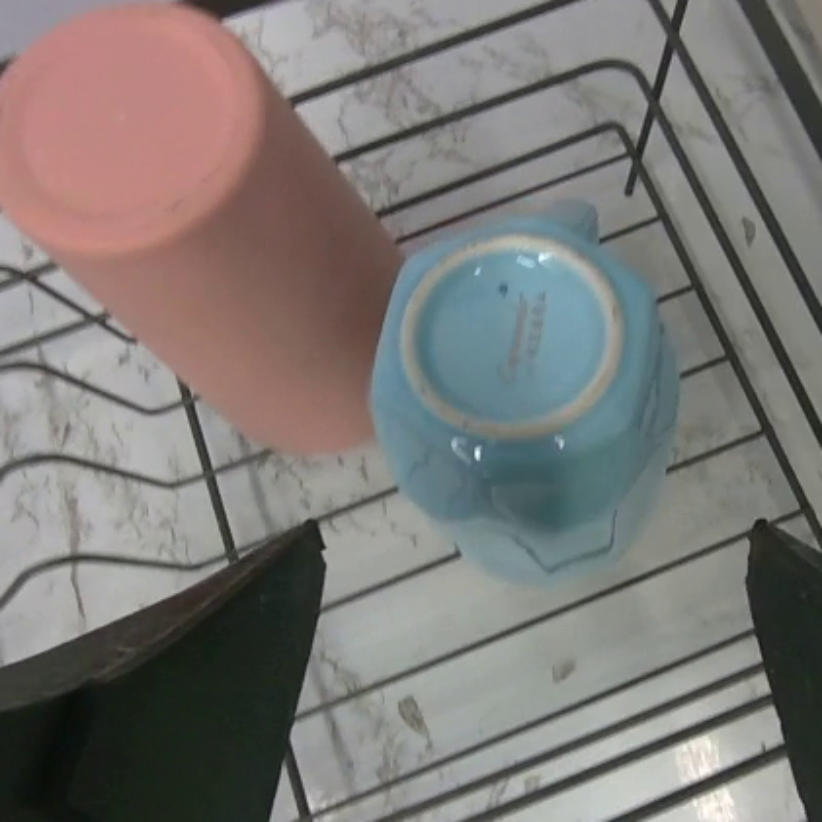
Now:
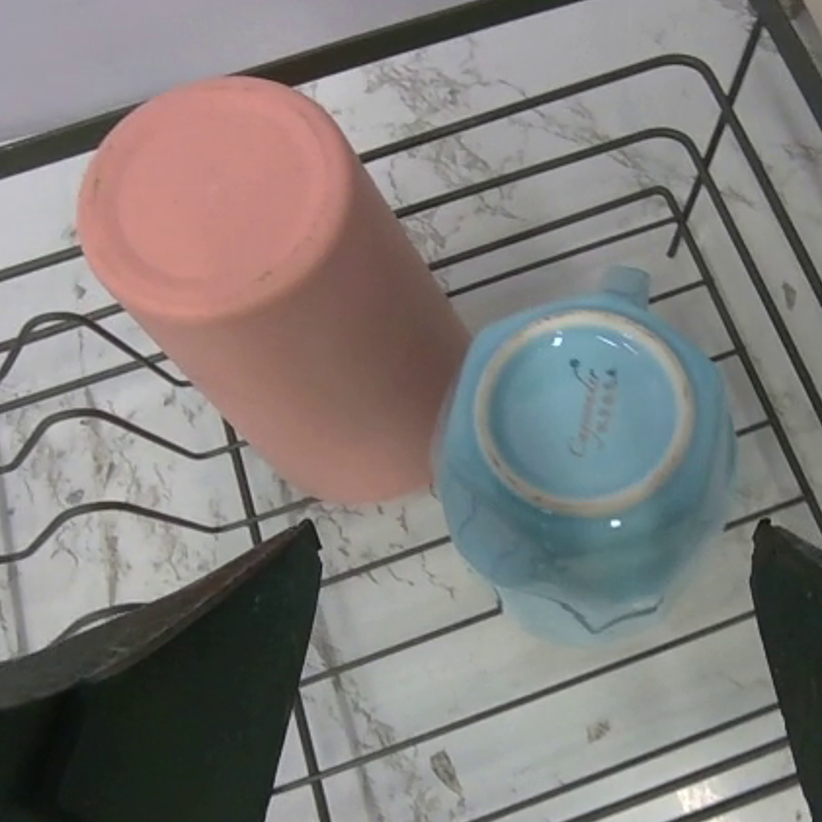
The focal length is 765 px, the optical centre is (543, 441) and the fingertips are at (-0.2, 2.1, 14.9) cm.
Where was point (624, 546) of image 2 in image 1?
[561, 470]
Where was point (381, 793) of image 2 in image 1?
[350, 740]
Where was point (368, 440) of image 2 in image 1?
[314, 385]
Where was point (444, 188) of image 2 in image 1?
[392, 131]
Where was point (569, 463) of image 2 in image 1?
[499, 388]
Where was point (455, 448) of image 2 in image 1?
[383, 378]
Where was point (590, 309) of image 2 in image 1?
[518, 232]
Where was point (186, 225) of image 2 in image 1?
[95, 158]
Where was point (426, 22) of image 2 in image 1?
out of view
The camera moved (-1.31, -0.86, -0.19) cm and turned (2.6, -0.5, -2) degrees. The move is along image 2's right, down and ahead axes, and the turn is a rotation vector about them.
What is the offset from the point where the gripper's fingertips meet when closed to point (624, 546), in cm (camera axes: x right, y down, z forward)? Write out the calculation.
In image 1: (561, 470)
Lens distortion: small
Without the rotation = (561, 470) rotated by (-2.6, 0.5, 2) degrees = (566, 506)
Shift in x = 566 − 624 = -58 px
Pixels from centre = 566 − 543 = 23 px
Depth = (focal length × move right − pixels from centre × move ahead) / shift = (765 × (-1.31) − 23 × (-0.19)) / (-58) = (-1002.15 − (-4.37)) / (-58) = -997.78 / (-58) = 17.2 cm
Right of the camera = (x − centre x) × depth / focal length = (624 − 543) × 17.2 / 765 = 1.8 cm
Down from the camera = (y − centre y) × depth / focal length = (546 − 441) × 17.2 / 765 = 2.4 cm
Offset = (right, down, depth) − fingertips = (1.8, 2.4, 17.2) − (-0.2, 2.1, 14.9) = (2.0, 0.3, 2.3) cm
Between the fingers? no
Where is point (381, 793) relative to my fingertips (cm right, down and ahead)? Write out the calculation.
In image 1: (350, 740)
Lens distortion: small
Without the rotation = (350, 740) rotated by (-2.6, 0.5, 2) degrees = (342, 773)
Shift in x = 342 − 381 = -39 px
Pixels from centre = 342 − 543 = -201 px
Depth = (focal length × move right − pixels from centre × move ahead) / shift = (765 × (-1.31) − (-201) × (-0.19)) / (-39) = (-1002.15 − 38.19) / (-39) = -1040.34 / (-39) = 26.7 cm
Right of the camera = (x − centre x) × depth / focal length = (381 − 543) × 26.7 / 765 = -5.7 cm
Down from the camera = (y − centre y) × depth / focal length = (793 − 441) × 26.7 / 765 = 12.3 cm
Offset = (right, down, depth) − fingertips = (-5.7, 12.3, 26.7) − (-0.2, 2.1, 14.9) = (-5.5, 10.2, 11.8) cm
Between the fingers? no
